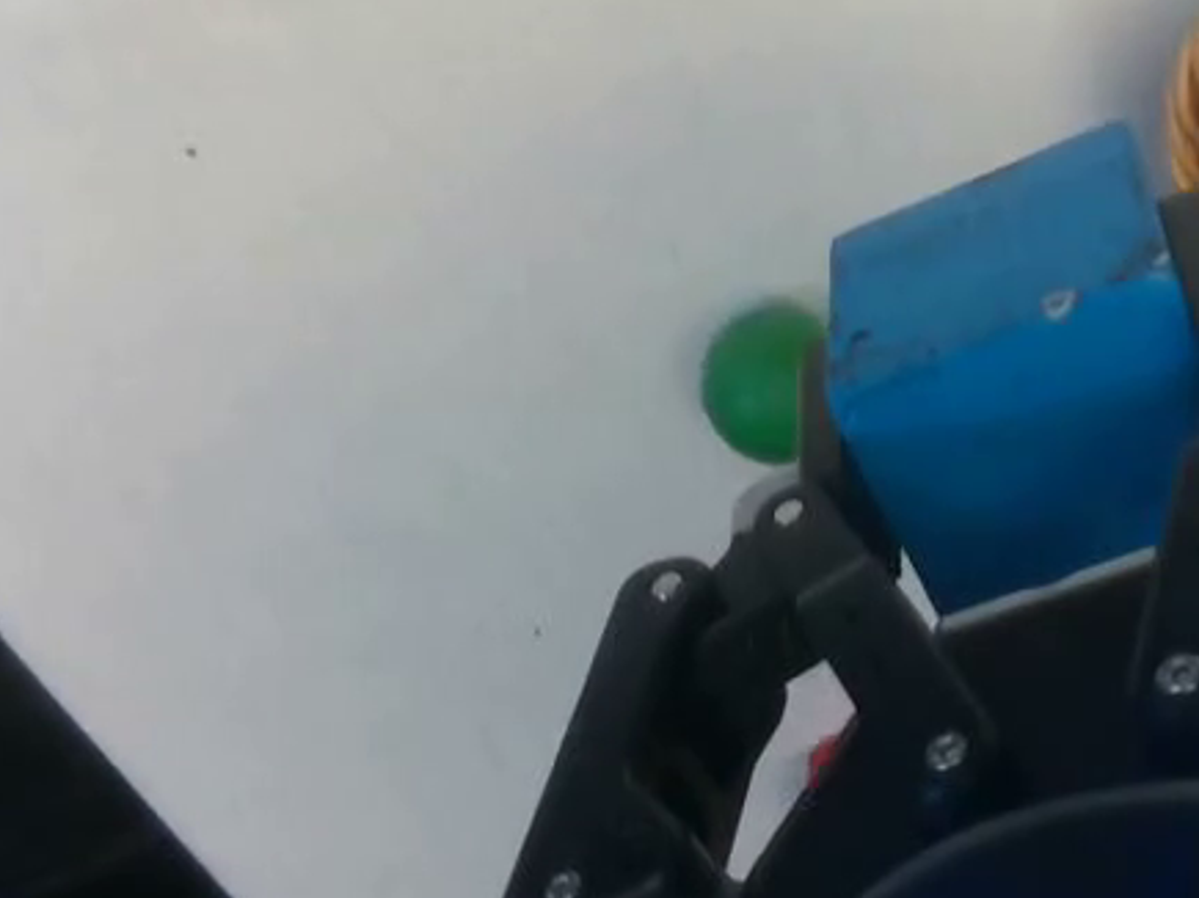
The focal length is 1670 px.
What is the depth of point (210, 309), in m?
0.488
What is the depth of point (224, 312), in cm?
48.8
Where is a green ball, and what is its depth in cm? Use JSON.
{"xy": [753, 359], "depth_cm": 44.3}
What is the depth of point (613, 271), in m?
0.469
